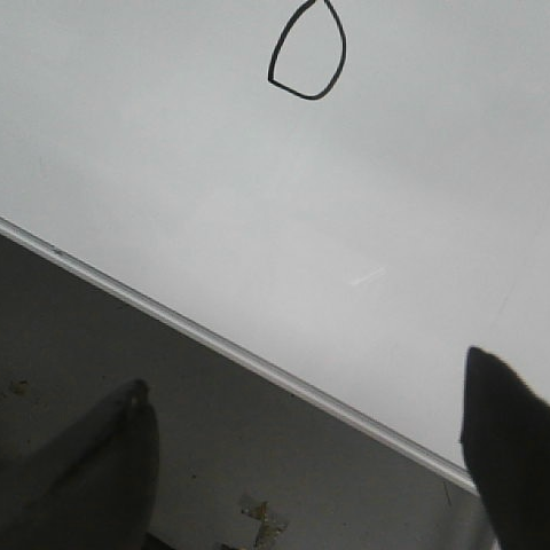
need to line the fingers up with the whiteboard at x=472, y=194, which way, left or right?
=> Right.
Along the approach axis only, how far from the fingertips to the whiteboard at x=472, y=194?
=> 247 mm.
